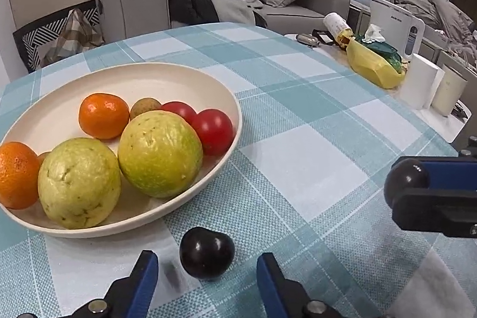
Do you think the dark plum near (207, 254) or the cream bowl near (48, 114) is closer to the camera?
dark plum
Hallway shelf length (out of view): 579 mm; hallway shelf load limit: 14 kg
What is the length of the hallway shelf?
579 mm
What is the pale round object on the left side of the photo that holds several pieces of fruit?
A cream-coloured bowl.
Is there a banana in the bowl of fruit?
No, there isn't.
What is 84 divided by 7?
12
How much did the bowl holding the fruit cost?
The photo can't show that.
